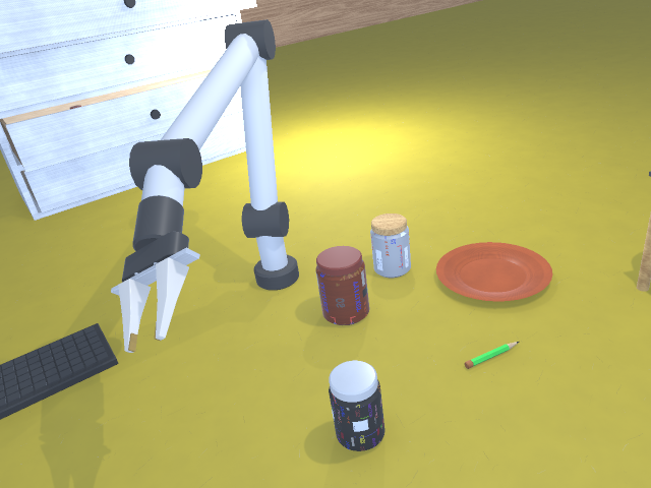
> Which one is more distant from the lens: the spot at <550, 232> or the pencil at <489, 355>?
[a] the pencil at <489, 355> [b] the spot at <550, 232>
b
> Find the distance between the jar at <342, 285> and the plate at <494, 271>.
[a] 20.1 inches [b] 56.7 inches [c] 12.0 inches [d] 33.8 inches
c
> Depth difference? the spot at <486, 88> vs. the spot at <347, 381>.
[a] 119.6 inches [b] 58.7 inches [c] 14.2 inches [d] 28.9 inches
b
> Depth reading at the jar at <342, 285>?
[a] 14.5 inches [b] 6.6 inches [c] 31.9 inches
c
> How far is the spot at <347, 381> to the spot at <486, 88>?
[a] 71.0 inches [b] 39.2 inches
a
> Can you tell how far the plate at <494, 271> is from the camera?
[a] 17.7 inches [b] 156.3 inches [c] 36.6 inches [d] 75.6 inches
c
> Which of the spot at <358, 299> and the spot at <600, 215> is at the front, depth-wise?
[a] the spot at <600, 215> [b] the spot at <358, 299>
b
